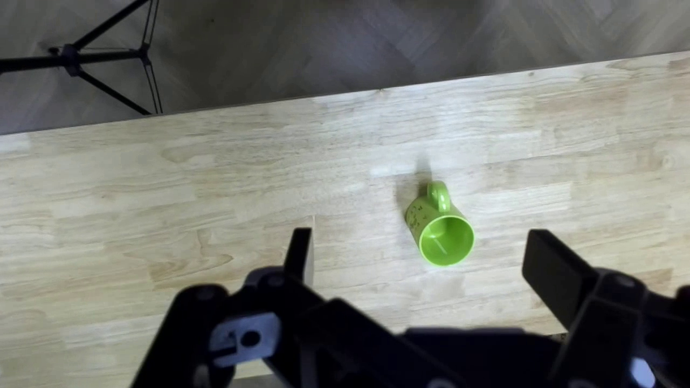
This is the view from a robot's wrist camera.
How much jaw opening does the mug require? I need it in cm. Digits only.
7.6
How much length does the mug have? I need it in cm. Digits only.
11.8
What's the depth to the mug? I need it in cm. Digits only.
64.1
